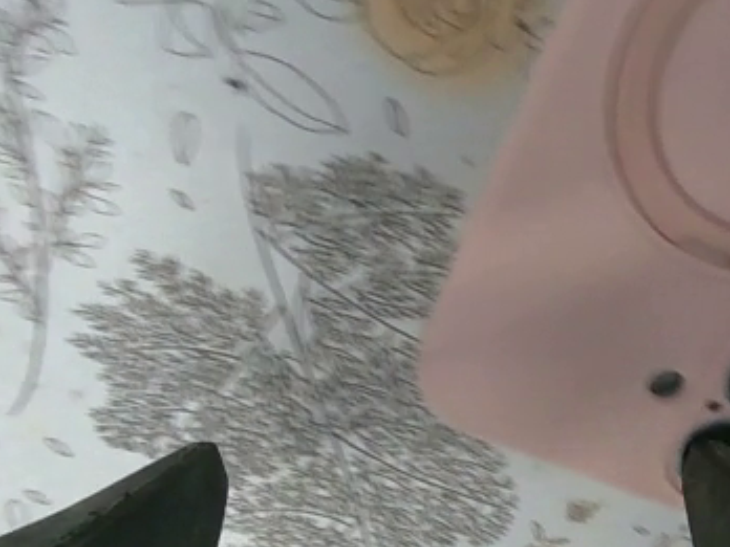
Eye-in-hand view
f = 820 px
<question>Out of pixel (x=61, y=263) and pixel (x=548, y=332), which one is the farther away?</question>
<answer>Pixel (x=61, y=263)</answer>
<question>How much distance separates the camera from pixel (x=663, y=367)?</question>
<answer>13.8 centimetres</answer>
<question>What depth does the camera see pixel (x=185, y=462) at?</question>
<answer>13.3 centimetres</answer>
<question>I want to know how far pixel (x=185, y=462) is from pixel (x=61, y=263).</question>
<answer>5.2 centimetres</answer>
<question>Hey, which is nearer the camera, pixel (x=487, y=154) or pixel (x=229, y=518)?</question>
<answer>Pixel (x=487, y=154)</answer>
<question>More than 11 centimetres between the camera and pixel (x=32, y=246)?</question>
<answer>Yes</answer>
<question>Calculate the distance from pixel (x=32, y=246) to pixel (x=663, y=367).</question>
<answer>11.8 centimetres</answer>
